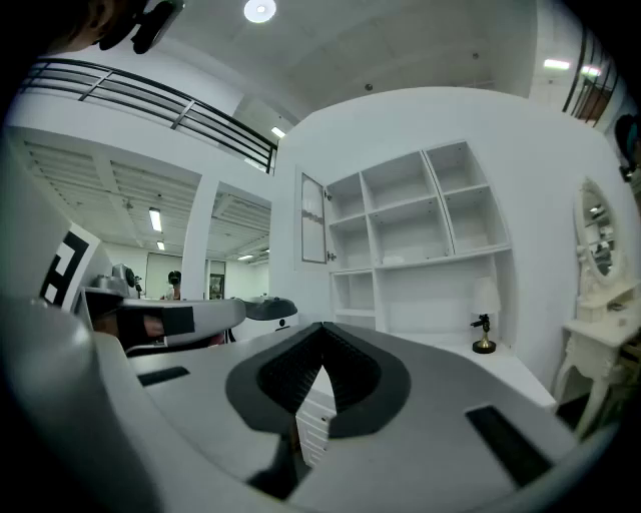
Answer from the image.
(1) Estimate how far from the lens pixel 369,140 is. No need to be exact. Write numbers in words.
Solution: one hundred fifteen centimetres
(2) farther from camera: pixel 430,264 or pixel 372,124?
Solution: pixel 372,124
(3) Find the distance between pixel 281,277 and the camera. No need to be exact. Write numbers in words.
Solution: one hundred sixty-five centimetres
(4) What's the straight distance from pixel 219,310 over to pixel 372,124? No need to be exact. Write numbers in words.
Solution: one hundred seventy-four centimetres
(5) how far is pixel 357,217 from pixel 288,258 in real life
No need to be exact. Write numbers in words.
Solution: ninety-six centimetres
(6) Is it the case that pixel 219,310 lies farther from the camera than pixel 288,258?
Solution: no
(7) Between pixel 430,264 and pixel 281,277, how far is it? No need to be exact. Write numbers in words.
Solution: one hundred forty-one centimetres
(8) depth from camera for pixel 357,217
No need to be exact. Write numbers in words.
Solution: ninety centimetres
